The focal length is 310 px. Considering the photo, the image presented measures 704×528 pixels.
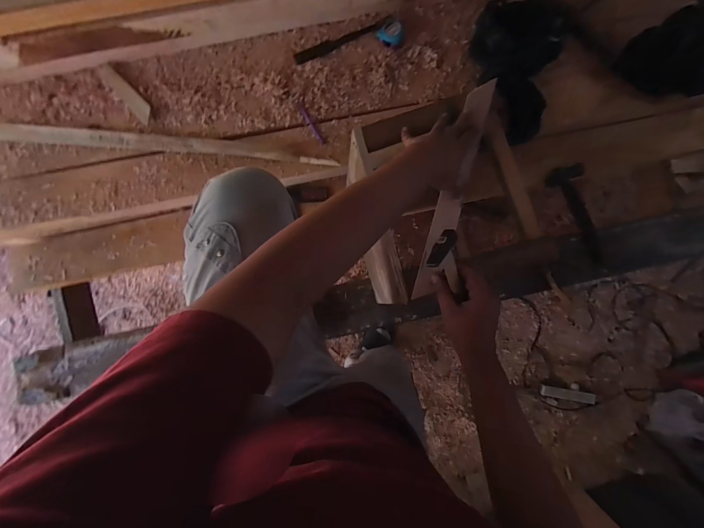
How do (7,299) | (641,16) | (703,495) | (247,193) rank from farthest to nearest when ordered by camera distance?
1. (7,299)
2. (703,495)
3. (641,16)
4. (247,193)

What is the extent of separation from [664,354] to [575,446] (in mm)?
539

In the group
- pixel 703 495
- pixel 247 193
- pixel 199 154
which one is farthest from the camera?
pixel 703 495

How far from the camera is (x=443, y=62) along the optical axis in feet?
2.685

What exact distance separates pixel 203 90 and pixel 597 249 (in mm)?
1119

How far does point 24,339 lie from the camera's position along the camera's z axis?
1429mm

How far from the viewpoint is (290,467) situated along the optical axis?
285 millimetres

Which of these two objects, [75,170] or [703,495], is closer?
[75,170]

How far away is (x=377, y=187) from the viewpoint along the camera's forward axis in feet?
1.142

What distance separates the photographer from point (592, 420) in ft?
4.451

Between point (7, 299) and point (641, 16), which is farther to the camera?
point (7, 299)

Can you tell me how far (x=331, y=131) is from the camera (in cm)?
79.8

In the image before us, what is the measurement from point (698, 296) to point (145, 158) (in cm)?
216.4

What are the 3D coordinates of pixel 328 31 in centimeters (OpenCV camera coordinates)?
(-6.3, -61.9, 82.1)

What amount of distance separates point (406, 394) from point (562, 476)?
3.706ft

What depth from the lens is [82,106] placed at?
2.658ft

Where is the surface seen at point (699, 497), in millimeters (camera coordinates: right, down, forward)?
(1316, 885, 1169)

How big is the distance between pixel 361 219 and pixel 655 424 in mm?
1708

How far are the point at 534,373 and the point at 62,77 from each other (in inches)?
74.70

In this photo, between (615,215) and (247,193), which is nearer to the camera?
(247,193)

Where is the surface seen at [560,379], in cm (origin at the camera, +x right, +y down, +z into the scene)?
(88.2, 48.6, 130.5)

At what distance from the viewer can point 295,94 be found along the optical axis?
0.799 meters

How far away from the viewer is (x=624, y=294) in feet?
4.363
